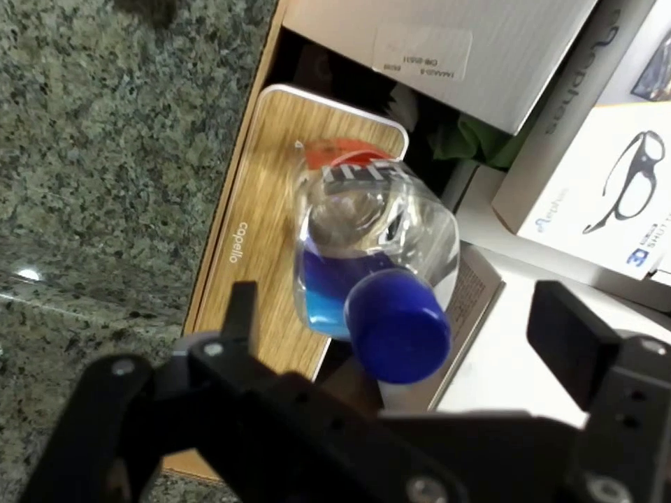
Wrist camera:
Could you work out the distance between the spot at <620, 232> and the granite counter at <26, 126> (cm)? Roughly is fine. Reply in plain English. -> From the spot at <620, 232> to the granite counter at <26, 126> it is 47 cm.
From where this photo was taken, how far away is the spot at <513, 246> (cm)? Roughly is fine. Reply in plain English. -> Relative to the camera, the spot at <513, 246> sits at a depth of 34 cm.
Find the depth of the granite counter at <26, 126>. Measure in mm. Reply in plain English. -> Along the camera's viewing axis, the granite counter at <26, 126> is 443 mm out.
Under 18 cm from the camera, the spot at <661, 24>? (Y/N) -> N.
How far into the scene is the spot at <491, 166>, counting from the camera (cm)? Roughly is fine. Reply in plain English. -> The distance from the camera to the spot at <491, 166> is 33 cm.
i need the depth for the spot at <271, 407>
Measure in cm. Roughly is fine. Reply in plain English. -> The camera sees the spot at <271, 407> at a depth of 9 cm.
